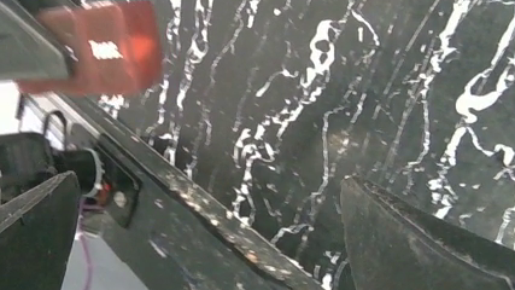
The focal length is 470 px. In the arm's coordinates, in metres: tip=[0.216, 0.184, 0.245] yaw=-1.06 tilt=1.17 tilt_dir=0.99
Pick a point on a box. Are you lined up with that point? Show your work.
Box: at (106, 45)
Spot straight below the gripper: (474, 176)
Error right in the picture ~ -0.064 m
Error up in the picture ~ 0.057 m
Picture right, in the arm's axes = (cos(yaw), sin(yaw)) = (cos(-1.06), sin(-1.06)) = (0.489, -0.872)
Picture up, in the arm's axes = (-sin(yaw), cos(yaw)) = (0.872, 0.489)
Move = error right * picture right + error up * picture up = -0.064 * (0.489, -0.872) + 0.057 * (0.872, 0.489) = (0.018, 0.084) m
New position = tip + move = (0.216, 0.184) + (0.018, 0.084) = (0.234, 0.268) m
Distance to move = sqrt(0.018**2 + 0.084**2) = 0.086 m
Lined up (within 0.02 m)? 0.086 >= 0.02, so no
